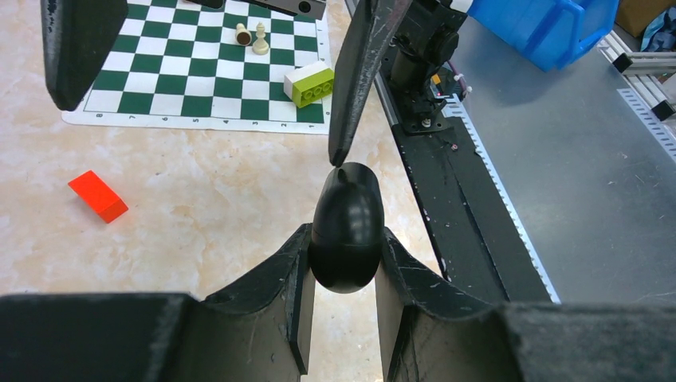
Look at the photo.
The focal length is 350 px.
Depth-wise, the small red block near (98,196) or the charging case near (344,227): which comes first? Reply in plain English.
Of the small red block near (98,196) and the charging case near (344,227), the lower depth value goes to the charging case.
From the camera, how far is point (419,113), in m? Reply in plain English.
Looking through the camera, point (419,113) is about 0.499 metres away.
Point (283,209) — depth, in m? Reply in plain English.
Measured from the camera, point (283,209) is 0.401 metres away.
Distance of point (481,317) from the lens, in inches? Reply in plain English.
In camera coordinates, point (481,317) has a depth of 1.5 inches.
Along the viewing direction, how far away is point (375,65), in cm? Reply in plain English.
The distance from the camera to point (375,65) is 12.8 centimetres.
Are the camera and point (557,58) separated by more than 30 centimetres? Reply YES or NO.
YES
